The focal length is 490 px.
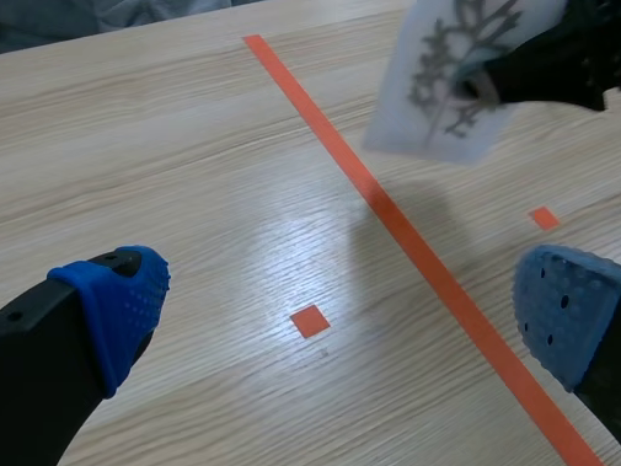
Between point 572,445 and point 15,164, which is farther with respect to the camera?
point 15,164

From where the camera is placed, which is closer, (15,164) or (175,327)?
(175,327)

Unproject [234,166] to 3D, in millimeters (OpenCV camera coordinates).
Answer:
(-63, -55, 403)

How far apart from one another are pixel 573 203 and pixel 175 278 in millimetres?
325

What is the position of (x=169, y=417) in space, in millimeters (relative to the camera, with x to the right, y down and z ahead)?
(-84, 110, 283)

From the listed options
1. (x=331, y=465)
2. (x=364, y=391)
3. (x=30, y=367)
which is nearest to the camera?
(x=30, y=367)

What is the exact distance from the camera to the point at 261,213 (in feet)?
1.23

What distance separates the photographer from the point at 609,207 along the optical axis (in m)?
0.40

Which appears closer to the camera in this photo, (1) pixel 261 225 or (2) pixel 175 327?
(2) pixel 175 327

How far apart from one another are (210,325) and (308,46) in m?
0.32

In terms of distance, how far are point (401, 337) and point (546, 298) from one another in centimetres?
22.9

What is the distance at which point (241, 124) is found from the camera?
0.43m

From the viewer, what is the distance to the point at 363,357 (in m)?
0.31

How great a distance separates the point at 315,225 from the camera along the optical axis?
1.224 feet

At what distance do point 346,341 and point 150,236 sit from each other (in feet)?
0.53

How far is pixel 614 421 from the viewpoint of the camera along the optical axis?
0.284 feet

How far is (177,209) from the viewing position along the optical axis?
0.37 m

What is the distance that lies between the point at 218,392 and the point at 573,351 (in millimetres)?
240

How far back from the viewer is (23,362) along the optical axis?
2.92 inches

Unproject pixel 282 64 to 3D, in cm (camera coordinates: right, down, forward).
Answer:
(-2.8, -16.8, 48.7)

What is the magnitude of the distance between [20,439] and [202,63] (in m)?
0.46

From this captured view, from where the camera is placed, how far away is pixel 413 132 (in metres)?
0.34

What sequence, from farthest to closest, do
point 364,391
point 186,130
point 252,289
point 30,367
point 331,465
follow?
point 186,130
point 252,289
point 364,391
point 331,465
point 30,367
